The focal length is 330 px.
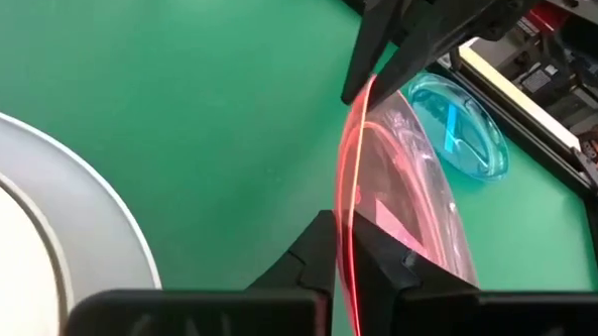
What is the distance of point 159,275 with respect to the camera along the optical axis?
17.3cm

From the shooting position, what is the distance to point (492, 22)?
14.1cm

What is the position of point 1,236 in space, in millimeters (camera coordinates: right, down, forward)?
(-116, 27, 128)

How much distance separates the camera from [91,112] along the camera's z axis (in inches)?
7.94

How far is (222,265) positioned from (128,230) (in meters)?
0.055

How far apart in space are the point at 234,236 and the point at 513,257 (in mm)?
280

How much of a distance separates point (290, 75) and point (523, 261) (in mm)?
295

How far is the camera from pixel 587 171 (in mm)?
455

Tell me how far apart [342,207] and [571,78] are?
2.689 metres

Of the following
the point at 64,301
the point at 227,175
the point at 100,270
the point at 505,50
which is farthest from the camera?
the point at 505,50

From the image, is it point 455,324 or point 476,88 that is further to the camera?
point 476,88

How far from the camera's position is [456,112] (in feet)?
1.291

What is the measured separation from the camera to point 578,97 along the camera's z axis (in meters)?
2.117

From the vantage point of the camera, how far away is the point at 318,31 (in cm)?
36.5

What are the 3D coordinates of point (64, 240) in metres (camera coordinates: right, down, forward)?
(-0.111, 0.034, 0.155)

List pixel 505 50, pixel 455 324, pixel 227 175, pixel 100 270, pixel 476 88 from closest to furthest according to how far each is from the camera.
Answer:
pixel 455 324 < pixel 100 270 < pixel 227 175 < pixel 476 88 < pixel 505 50

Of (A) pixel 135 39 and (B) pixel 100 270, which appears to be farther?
(A) pixel 135 39

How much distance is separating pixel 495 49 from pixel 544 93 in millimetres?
668

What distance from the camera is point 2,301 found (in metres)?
0.120

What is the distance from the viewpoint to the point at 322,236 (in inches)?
3.26

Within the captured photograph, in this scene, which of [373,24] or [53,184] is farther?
[53,184]

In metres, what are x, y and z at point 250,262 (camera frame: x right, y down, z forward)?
(-0.029, 0.057, 0.199)
